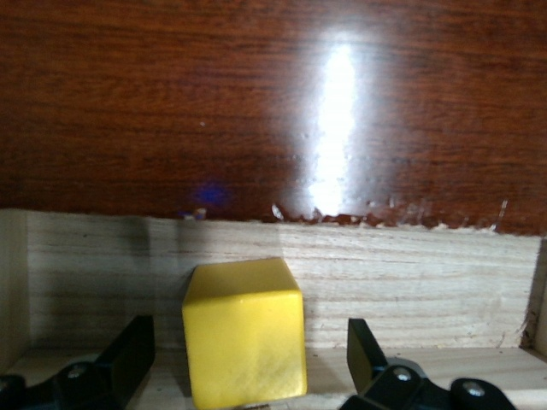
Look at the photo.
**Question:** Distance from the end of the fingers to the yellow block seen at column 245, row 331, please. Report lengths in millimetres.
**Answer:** 30

